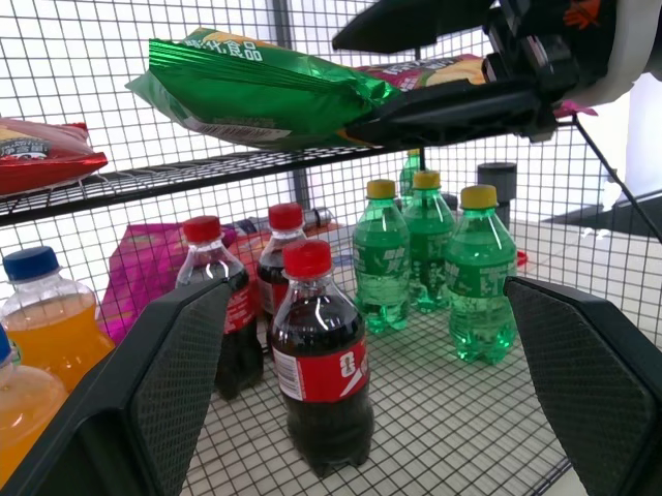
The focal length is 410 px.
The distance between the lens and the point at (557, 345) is 8.1 cm.
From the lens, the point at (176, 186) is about 16.8 cm away.
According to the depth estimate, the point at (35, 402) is 17.5 cm from the camera.
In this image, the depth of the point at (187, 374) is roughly 7.4 cm.
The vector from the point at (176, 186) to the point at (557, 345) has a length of 14.8 cm.
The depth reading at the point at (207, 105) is 15.7 cm.
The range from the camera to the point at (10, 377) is 17.2 cm.
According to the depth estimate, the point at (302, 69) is 16.3 cm from the camera.
